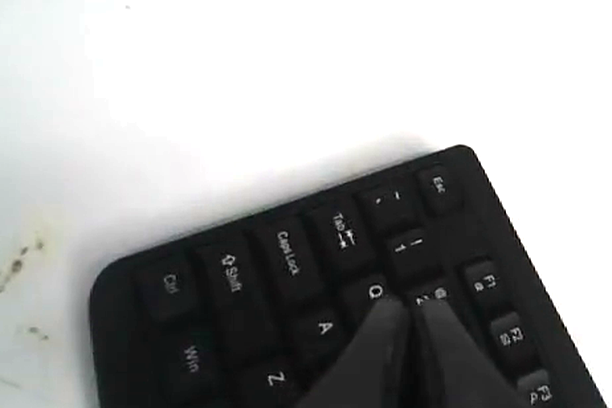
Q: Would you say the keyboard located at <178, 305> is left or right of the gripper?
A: left
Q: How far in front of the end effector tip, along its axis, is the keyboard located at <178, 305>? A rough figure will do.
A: approx. 8 cm
